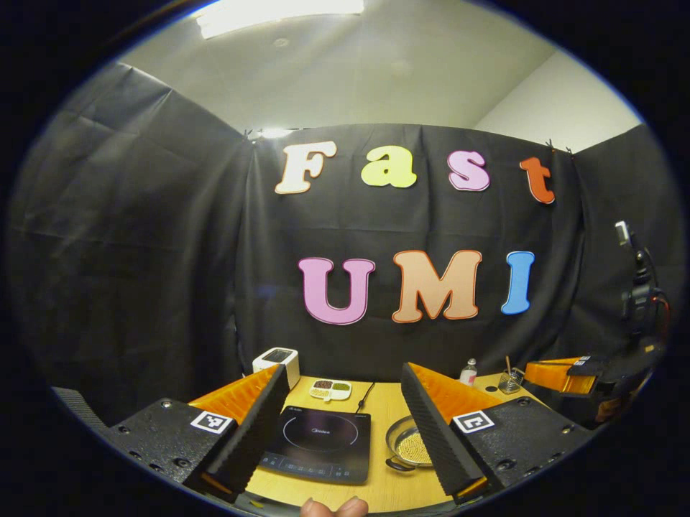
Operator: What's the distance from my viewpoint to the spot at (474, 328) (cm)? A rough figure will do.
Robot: 77
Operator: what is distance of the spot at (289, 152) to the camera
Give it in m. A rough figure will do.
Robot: 1.02
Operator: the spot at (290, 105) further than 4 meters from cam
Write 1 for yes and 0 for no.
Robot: 0
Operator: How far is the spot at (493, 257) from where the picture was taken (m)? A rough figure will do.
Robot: 0.76
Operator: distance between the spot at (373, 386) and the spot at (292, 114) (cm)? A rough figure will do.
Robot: 290
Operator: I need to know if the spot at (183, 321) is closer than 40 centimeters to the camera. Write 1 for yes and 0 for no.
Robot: 0
